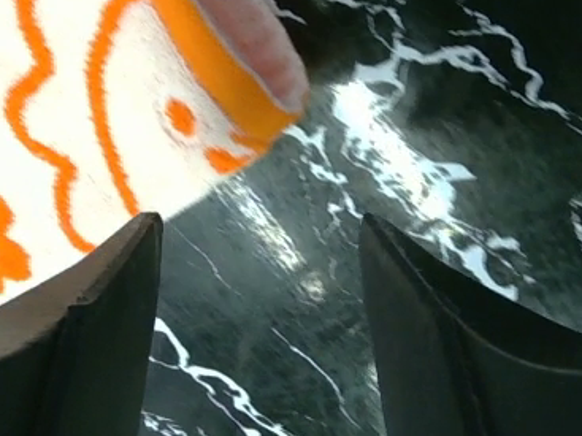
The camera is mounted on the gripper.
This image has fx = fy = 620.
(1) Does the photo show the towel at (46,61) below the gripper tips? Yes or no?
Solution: No.
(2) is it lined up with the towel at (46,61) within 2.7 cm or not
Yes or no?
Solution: No.
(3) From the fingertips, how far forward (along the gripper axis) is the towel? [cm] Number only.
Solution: 6.0
